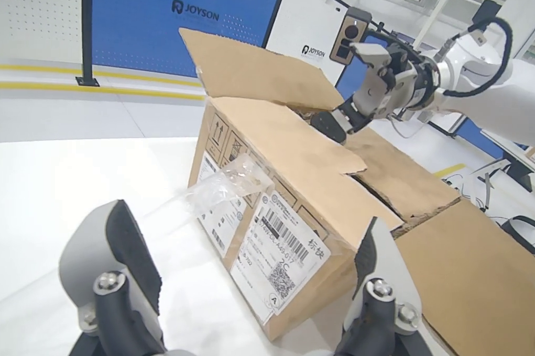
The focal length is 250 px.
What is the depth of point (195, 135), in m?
1.82
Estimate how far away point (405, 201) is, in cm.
32.6
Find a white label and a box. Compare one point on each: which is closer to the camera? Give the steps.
White label: at (282, 253), depth ≈ 23.2 cm
Box: at (472, 276), depth ≈ 19.9 cm
Depths: 19.9 < 23.2
Closer: box
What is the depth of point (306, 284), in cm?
21.5
